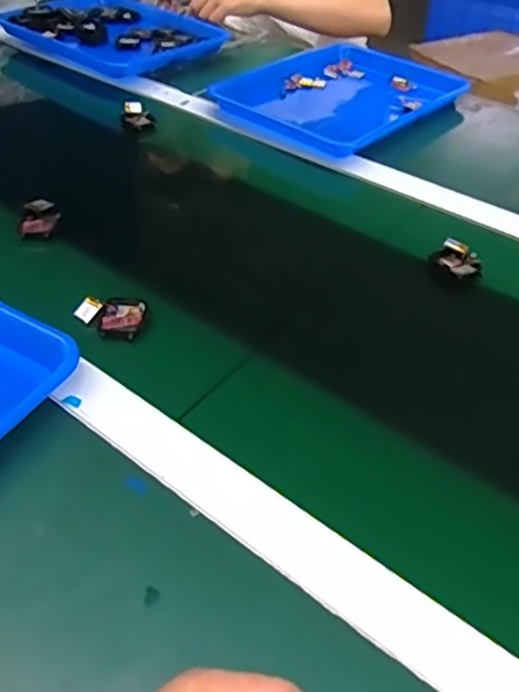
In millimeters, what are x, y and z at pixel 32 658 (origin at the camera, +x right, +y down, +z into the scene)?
(-119, 162, 377)

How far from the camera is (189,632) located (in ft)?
1.268

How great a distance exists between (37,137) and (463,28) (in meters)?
1.709

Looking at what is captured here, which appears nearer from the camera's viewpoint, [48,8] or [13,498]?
[13,498]

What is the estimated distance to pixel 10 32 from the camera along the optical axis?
3.279 ft

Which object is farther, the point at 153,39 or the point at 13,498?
the point at 153,39

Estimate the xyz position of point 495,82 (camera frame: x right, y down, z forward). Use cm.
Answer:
(73.7, -82.0, 198.1)

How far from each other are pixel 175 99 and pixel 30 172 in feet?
3.503

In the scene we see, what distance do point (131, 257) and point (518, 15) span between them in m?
1.732

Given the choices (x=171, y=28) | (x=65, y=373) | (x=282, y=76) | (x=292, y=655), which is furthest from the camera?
(x=171, y=28)

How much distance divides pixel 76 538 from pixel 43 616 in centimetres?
4.5

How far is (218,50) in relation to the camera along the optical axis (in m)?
0.973

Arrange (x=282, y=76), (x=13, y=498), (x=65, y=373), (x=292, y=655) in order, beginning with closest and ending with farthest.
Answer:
(x=292, y=655), (x=13, y=498), (x=65, y=373), (x=282, y=76)

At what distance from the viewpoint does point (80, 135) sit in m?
1.791

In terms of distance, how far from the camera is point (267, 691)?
0.952 ft

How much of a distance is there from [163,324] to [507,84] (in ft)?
6.154

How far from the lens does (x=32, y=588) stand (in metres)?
0.400

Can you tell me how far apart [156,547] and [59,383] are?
0.135m

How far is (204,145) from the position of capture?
1.338 metres

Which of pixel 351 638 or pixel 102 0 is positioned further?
pixel 102 0

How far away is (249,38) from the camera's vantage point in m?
1.005

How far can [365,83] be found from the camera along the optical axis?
37.75 inches

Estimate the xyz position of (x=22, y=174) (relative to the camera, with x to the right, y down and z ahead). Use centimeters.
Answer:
(-64.6, -47.0, 177.3)
